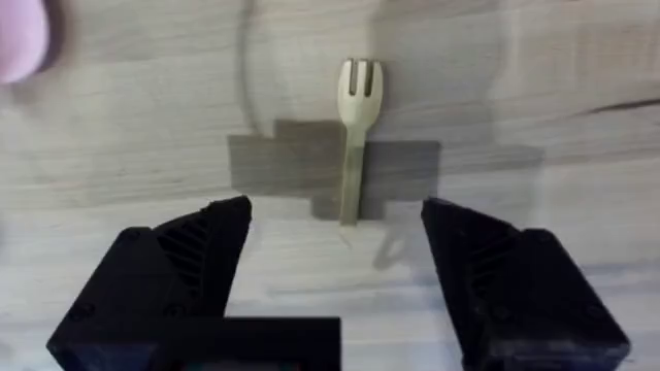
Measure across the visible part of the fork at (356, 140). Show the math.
True size ≈ 10.6 cm
Opposite edges: (350, 225), (362, 58)
Size in the image = √((362 - 350)² + (225 - 58)²) = 167 px
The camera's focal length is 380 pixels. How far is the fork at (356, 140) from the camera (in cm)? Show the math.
Distance from the camera = focal length · true size / size in the image = 380 · 10.6 / 167 = 24.1 cm
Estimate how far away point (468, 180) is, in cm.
23.6
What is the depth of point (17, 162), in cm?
24.9
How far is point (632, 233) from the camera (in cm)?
24.6
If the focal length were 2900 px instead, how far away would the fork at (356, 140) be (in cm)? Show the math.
Distance from the camera = focal length · true size / size in the image = 2900 · 10.6 / 167 = 184.1 cm
